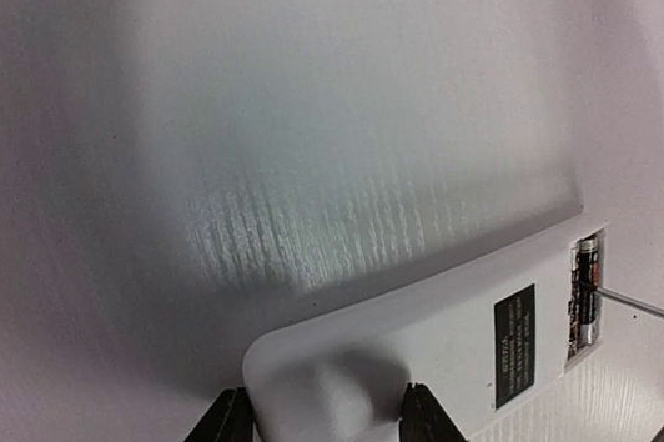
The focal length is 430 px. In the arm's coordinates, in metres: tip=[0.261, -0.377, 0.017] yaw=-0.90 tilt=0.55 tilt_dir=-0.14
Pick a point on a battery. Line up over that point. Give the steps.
Battery: pixel (589, 246)
Going straight down, the gripper lands at: (323, 409)
Error right in the image ≈ 0.099 m
Error up in the image ≈ 0.031 m
Image right, in the arm's axes = (cos(yaw), sin(yaw)) = (cos(-0.90), sin(-0.90)) = (0.622, -0.783)
Image up, in the arm's axes = (-sin(yaw), cos(yaw)) = (0.783, 0.622)
Move = error right × image right + error up × image up = 0.099 × (0.622, -0.783) + 0.031 × (0.783, 0.622) = (0.086, -0.058) m
Target = tip + move = (0.261, -0.377) + (0.086, -0.058) = (0.347, -0.435) m
Length of the move = √(0.086² + (-0.058)²) = 0.104 m
Lined up to begin with (within 0.02 m)? 0.104 ≥ 0.02, so no
